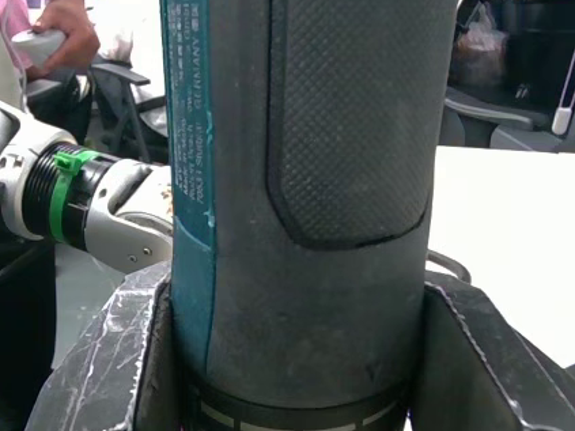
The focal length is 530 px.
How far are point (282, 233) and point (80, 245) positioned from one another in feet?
0.805

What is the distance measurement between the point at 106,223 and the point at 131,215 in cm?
1.5

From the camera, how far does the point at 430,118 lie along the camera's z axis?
66mm

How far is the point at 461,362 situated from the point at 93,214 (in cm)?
23.2

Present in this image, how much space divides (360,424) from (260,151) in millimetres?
42

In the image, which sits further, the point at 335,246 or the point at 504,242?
the point at 504,242

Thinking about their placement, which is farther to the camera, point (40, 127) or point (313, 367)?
point (40, 127)

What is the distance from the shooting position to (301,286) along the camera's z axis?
6.5 cm

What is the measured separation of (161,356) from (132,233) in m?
0.199

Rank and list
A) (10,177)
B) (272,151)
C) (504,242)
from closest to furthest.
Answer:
(272,151) < (10,177) < (504,242)

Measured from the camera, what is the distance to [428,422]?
0.259ft

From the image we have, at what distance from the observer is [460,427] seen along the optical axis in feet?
0.226

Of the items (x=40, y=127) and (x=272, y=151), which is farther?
(x=40, y=127)

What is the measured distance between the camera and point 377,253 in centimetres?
6.7

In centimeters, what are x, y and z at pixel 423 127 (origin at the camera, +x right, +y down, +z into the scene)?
(1.6, -1.1, 6.5)

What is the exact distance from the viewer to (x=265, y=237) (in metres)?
0.063

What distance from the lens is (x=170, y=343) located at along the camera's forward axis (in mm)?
76

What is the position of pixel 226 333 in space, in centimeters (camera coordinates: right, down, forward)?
(-0.8, 1.5, 6.9)

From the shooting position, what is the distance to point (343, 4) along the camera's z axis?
56 mm

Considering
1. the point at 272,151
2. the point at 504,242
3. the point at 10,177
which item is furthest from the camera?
the point at 504,242

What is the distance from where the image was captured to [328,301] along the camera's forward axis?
0.066 meters

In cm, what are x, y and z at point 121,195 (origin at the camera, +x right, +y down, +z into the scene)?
(-8.3, -1.0, 26.4)
